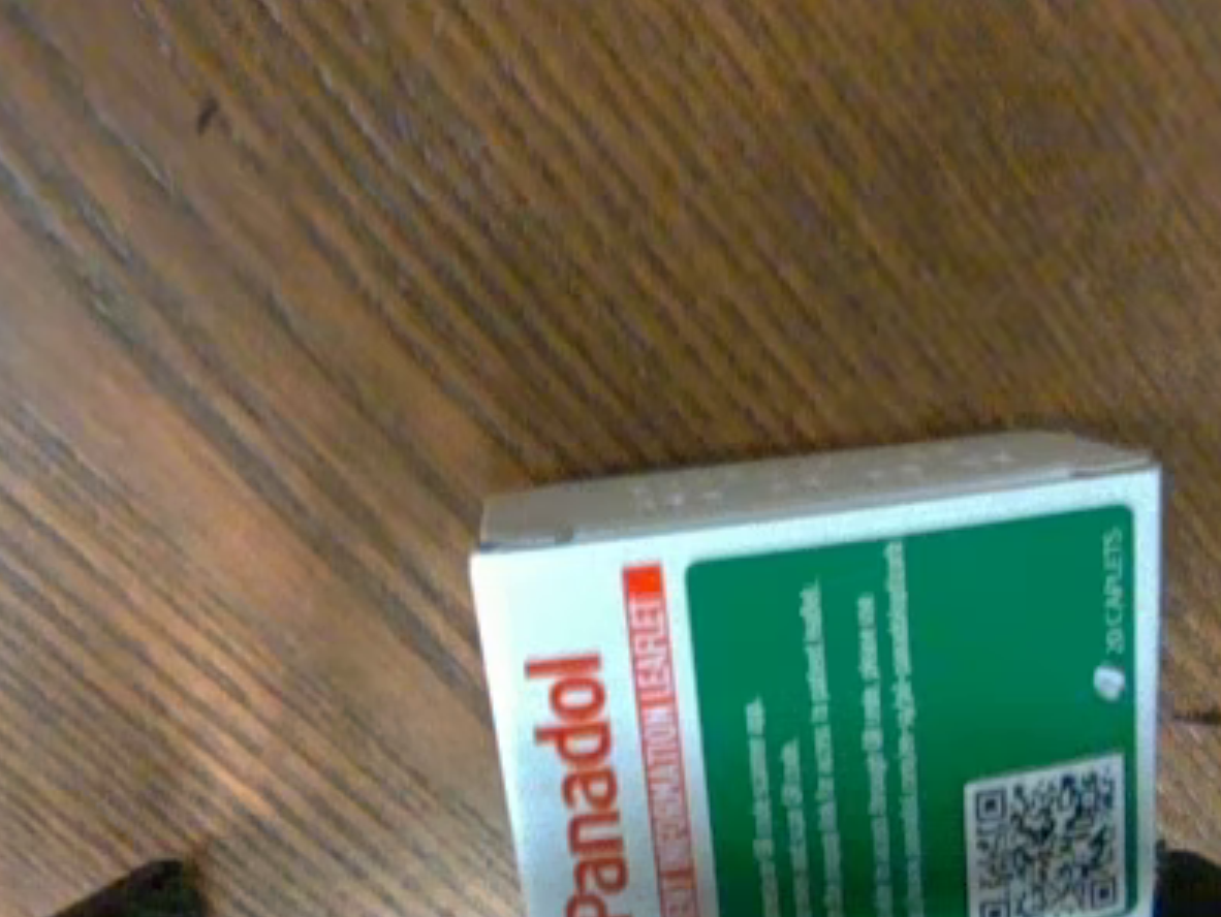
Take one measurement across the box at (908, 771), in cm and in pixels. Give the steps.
Actual span: about 4.9 cm
Edges: (503, 771), (1151, 771)
Span in the image = 1151 - 503 = 648 px
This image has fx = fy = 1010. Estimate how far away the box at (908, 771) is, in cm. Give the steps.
Distance = focal length * actual span / span in the image = 1010 * 4.9 / 648 = 7.6 cm
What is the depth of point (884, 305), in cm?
9.5
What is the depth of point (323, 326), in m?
0.089
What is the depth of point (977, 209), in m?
0.095
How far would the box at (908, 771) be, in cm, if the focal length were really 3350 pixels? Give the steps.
Distance = focal length * actual span / span in the image = 3350 * 4.9 / 648 = 25.3 cm
